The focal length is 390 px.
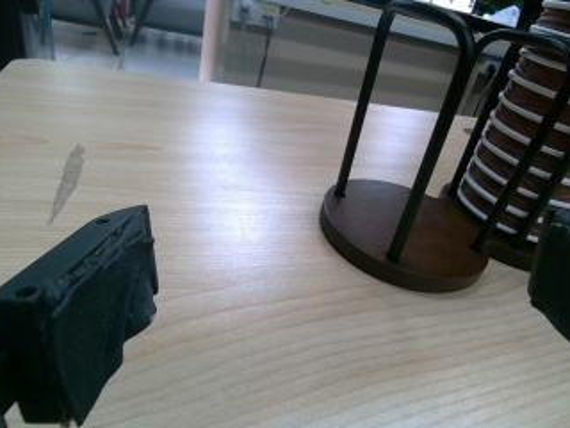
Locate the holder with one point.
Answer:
(410, 230)

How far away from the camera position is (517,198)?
236mm

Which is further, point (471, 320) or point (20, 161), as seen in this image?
point (20, 161)

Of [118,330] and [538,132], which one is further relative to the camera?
[538,132]

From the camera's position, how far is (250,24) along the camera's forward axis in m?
1.403

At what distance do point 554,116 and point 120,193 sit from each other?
23.7 centimetres

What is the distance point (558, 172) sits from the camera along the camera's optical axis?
0.212m

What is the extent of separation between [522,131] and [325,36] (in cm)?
142.6

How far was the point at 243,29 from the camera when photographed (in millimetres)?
1408

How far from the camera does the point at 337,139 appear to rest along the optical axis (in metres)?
0.382

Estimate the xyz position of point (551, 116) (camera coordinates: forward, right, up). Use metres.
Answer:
(0.189, 0.135, 0.049)

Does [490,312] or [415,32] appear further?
[415,32]

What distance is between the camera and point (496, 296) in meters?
0.214

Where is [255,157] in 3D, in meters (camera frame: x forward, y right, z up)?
(0.305, -0.023, 0.044)

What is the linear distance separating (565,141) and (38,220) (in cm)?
28.3

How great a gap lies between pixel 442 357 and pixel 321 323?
0.056 meters

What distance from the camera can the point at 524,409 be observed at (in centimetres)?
15.2

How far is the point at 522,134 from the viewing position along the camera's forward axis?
0.745 ft

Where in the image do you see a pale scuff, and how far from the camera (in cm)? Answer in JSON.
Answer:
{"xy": [66, 182], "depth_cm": 22.3}
